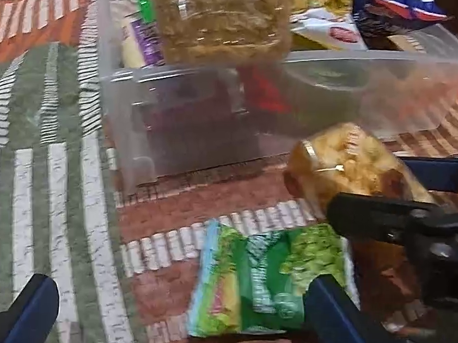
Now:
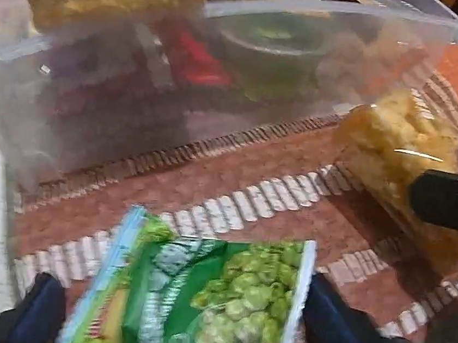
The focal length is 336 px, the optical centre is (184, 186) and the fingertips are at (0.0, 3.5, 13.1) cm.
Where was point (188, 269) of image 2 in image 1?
[266, 253]
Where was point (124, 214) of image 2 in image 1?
[215, 212]
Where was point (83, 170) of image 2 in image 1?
[175, 176]
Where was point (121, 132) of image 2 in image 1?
[206, 146]
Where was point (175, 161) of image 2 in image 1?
[250, 171]
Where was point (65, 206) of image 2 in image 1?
[161, 203]
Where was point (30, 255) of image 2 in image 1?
[135, 241]
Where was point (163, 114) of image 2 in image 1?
[239, 134]
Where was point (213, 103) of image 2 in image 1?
[277, 126]
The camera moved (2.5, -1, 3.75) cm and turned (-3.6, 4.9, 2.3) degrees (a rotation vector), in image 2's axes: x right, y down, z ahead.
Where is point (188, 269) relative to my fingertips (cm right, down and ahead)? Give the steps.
Match in image 1: (266, 253)
Lens distortion: too large to triangulate
Depth by eye ≈ 10.4 cm
Right of the camera = (x - centre x) · depth / focal length = (188 - 184) · 10.4 / 336 = 0.1 cm
Down from the camera = (y - centre y) · depth / focal length = (269 - 186) · 10.4 / 336 = 2.6 cm
From the fingertips = (right, down, depth) - fingertips = (0.1, 2.6, 10.4) - (0.0, 3.5, 13.1) = (0.1, -0.9, -2.7) cm
Is that point where the fingertips would close? maybe
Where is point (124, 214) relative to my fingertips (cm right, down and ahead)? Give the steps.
Match in image 1: (215, 212)
Lens distortion: small
Corrected for the turn = (215, 212) rotated by (3.6, -4.9, -2.3) degrees = (187, 190)
Parallax in x = 187 - 124 = 63 px
Pixels from centre = 187 - 184 = 3 px
Depth = (focal length · move right - pixels from centre · move ahead) / parallax = (336 · 2.5 - 3 · 3.75) / 63 = (840 - 11.25) / 63 = 828.75 / 63 = 13.2 cm
Right of the camera = (x - centre x) · depth / focal length = (124 - 184) · 13.2 / 336 = -2.4 cm
Down from the camera = (y - centre y) · depth / focal length = (214 - 186) · 13.2 / 336 = 1.1 cm
From the fingertips = (right, down, depth) - fingertips = (-2.4, 1.1, 13.2) - (0.0, 3.5, 13.1) = (-2.4, -2.4, 0.1) cm
Is that point where the fingertips would close? no
